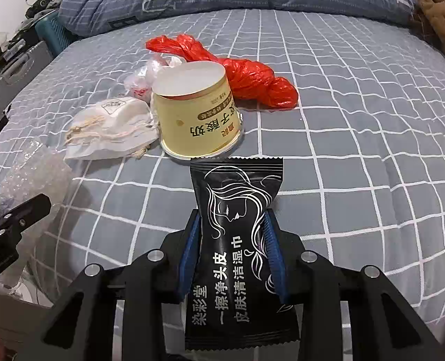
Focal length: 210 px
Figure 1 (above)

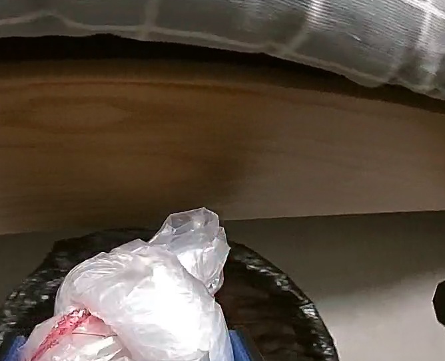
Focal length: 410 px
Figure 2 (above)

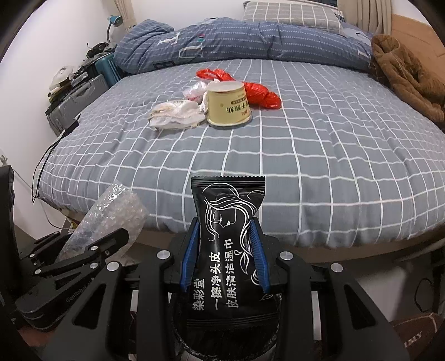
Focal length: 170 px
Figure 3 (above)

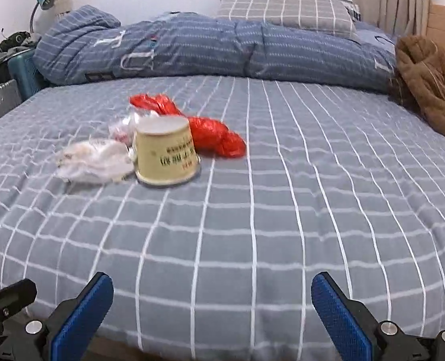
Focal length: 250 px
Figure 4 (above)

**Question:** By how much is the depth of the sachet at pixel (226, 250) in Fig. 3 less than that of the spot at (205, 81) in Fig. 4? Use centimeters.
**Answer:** 69.8 centimetres.

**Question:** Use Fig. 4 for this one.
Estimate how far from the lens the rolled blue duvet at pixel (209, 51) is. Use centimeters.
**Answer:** 79.5 centimetres.

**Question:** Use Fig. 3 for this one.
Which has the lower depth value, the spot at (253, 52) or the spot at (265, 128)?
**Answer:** The spot at (265, 128).

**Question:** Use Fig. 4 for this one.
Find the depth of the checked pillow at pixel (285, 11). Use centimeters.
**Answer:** 86.5 centimetres.

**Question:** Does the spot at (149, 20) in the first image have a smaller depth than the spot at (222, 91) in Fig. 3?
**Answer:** Nope.

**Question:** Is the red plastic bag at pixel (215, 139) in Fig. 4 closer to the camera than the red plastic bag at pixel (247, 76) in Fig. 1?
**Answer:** Nope.

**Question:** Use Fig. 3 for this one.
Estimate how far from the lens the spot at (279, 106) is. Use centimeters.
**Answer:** 32.1 centimetres.

